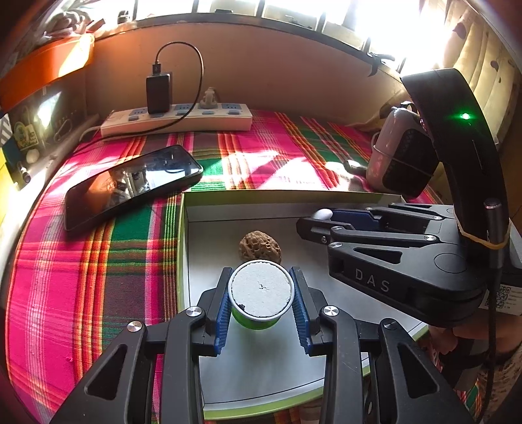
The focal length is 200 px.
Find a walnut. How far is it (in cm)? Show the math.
Pixel: (256, 245)
Edges: (239, 244), (280, 248)
Apparent size = √((280 - 239)² + (248 - 244)²) = 41 px
True size ≈ 2.8 cm
Distance = focal length · true size / apparent size = 200 · 2.8 / 41 = 13.7 cm
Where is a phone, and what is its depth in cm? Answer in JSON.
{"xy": [167, 171], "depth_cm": 19.0}
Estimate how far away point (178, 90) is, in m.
0.34
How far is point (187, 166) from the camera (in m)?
0.20
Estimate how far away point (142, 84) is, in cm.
30.8
